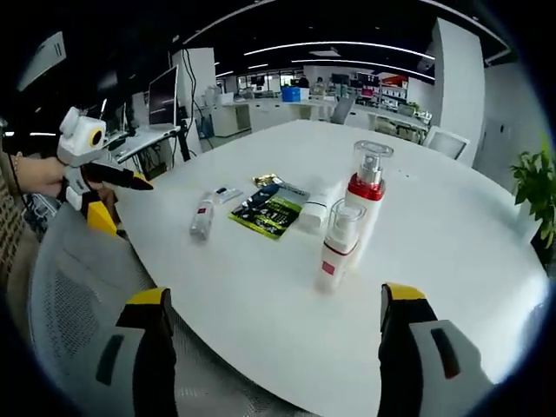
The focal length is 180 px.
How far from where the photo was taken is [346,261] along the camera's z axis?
0.166 m

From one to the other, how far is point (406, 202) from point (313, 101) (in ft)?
9.502

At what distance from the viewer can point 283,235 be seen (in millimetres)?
293

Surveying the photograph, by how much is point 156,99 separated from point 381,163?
85.6 centimetres

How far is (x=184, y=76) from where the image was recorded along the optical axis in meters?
3.012

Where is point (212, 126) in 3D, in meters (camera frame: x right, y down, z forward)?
(-1.457, -1.867, 3.713)

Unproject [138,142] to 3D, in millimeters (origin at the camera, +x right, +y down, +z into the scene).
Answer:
(-500, -237, 495)

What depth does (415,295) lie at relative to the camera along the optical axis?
0.218 feet

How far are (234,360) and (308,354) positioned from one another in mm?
78

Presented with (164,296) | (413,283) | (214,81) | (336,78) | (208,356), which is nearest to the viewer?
(164,296)

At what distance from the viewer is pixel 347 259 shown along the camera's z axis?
0.162m

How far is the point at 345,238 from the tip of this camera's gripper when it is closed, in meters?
0.061

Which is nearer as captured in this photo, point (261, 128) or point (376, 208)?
point (376, 208)

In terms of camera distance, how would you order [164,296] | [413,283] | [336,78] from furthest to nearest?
[336,78], [413,283], [164,296]

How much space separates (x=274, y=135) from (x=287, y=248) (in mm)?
675

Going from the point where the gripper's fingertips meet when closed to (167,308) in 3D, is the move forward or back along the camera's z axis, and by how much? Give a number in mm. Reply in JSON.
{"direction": "back", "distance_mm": 53}

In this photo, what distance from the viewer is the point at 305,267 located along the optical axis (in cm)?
24.1

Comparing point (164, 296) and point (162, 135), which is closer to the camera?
point (164, 296)

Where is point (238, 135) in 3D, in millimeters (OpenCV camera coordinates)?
(-792, -1533, 3578)

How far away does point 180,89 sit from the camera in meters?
3.249

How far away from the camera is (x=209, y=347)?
0.151m

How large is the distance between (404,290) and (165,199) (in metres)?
0.490

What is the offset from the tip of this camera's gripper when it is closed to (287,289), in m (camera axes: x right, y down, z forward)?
(0.002, 0.048, 0.087)

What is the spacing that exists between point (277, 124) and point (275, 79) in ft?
11.024

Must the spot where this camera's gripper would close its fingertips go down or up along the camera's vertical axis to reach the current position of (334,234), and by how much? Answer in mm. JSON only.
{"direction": "up", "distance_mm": 31}

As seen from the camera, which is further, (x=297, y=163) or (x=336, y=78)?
(x=336, y=78)

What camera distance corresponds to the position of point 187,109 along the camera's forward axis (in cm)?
349.8
